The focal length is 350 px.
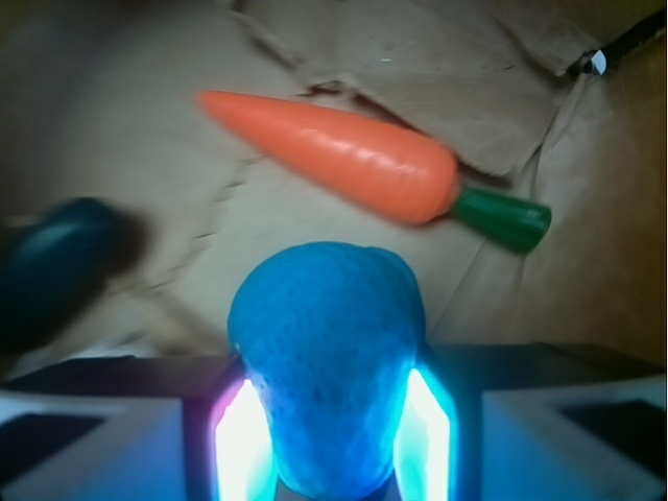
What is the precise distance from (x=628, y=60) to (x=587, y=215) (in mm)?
50

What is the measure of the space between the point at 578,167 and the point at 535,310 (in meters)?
0.050

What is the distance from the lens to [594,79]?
104 mm

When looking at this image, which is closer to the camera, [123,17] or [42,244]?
[42,244]

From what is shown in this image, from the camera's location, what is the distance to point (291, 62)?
0.122 meters

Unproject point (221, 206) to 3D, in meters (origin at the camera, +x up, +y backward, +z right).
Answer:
(0.018, -0.129, -0.036)

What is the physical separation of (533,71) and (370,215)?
8.3cm

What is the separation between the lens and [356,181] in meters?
0.111

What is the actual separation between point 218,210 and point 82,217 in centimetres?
4.4

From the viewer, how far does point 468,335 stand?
12.0 cm

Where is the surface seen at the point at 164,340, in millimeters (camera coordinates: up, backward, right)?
(-30, -121, -54)

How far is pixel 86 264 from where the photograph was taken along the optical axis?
108 mm

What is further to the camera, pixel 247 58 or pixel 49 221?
pixel 247 58

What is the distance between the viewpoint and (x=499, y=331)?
0.388 feet

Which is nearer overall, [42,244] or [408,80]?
[42,244]

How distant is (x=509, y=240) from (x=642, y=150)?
0.046 m

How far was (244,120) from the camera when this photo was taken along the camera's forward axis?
0.117 meters

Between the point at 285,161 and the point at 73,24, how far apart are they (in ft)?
0.328

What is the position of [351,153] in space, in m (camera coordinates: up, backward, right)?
(0.032, -0.109, 0.011)

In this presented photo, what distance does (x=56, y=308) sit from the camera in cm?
11.1

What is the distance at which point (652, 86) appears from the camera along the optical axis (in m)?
0.086
